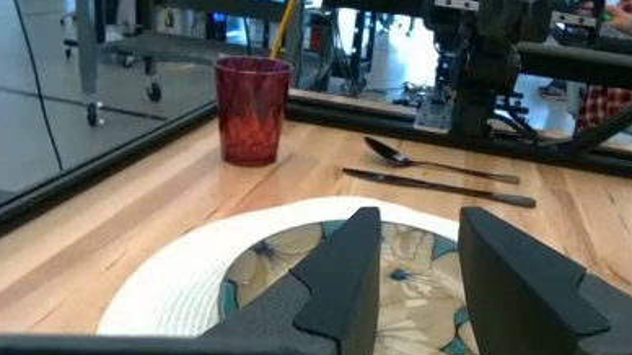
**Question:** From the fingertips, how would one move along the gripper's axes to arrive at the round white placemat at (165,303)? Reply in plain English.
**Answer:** To get to the round white placemat: 15.9 cm left, 17.6 cm down and 20.8 cm forward.

